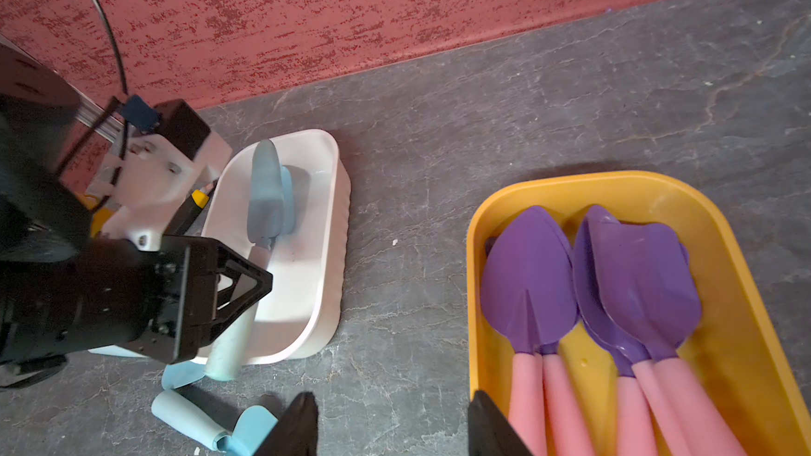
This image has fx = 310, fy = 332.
The gap between the jaw tips and the yellow box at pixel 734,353 is about 24 cm.
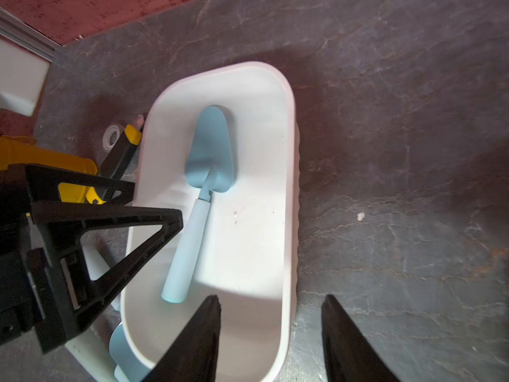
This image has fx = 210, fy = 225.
The gap between the jaw tips and the light blue shovel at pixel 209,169 is about 18 cm.
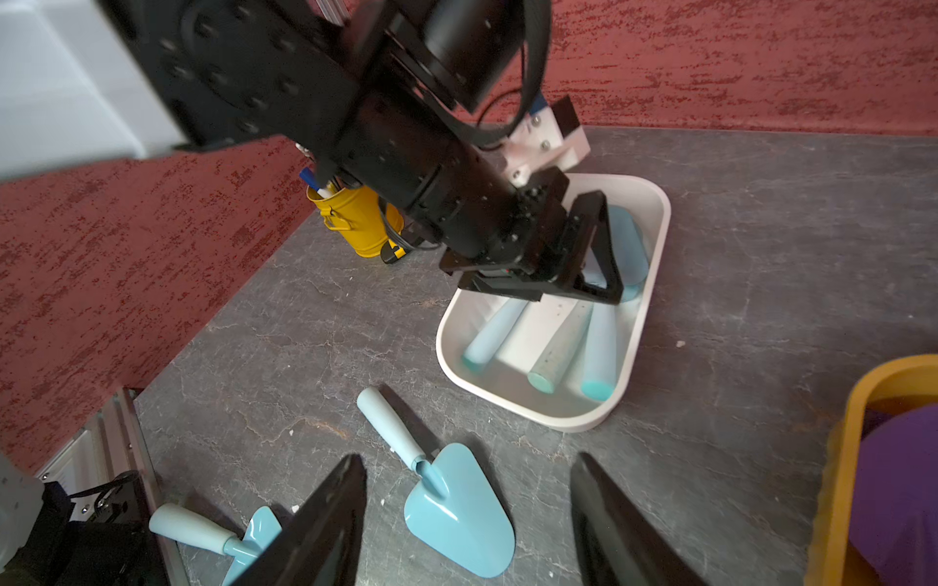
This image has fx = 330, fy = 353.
The gap between the jaw tips and the blue shovel at pixel 454,513 is about 20 cm.
